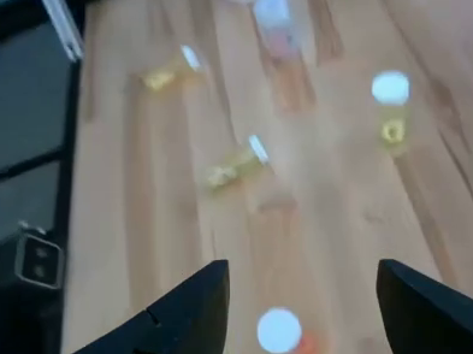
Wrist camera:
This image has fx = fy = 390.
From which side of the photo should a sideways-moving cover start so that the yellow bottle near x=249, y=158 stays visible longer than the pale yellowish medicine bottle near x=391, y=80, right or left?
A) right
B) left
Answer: A) right
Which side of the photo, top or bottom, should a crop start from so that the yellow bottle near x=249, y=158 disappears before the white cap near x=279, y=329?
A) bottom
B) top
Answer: B) top
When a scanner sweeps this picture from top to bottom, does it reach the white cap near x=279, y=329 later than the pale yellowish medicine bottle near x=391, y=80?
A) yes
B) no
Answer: A) yes
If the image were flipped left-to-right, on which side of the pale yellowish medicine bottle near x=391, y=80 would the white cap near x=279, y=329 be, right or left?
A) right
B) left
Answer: A) right
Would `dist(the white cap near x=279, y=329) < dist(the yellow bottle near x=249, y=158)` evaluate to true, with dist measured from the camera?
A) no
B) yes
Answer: B) yes
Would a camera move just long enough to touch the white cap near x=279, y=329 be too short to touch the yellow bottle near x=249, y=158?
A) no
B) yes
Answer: B) yes
